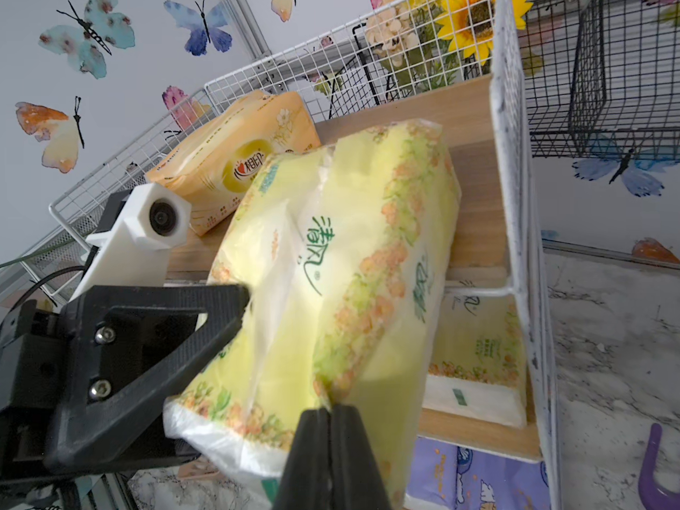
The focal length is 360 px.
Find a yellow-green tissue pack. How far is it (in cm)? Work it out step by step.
Pixel: (348, 270)
Endpoints: (279, 479), (344, 137)
Span in the image = sqrt((344 - 279)^2 + (479 - 137)^2) = 348 px
Physical span ≈ 12.1 cm
Depth = focal length * physical span / span in the image = 360 * 12.1 / 348 = 12.5 cm
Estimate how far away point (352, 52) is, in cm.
62.2
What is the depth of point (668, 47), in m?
0.398
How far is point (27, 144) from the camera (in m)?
0.570
